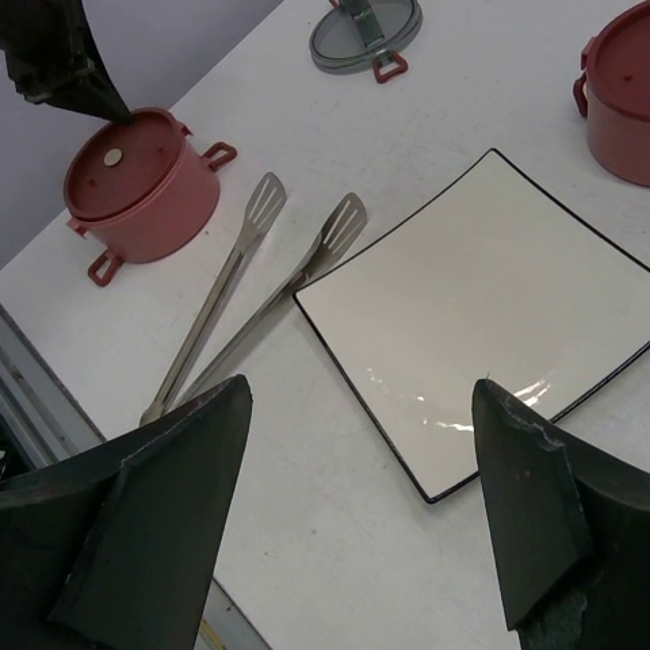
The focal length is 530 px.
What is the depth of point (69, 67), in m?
0.465
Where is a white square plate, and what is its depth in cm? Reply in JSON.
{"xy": [494, 285], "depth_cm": 40.1}
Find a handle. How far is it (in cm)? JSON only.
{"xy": [214, 161], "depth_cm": 61.5}
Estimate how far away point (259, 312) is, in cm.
47.0
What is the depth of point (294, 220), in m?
0.531
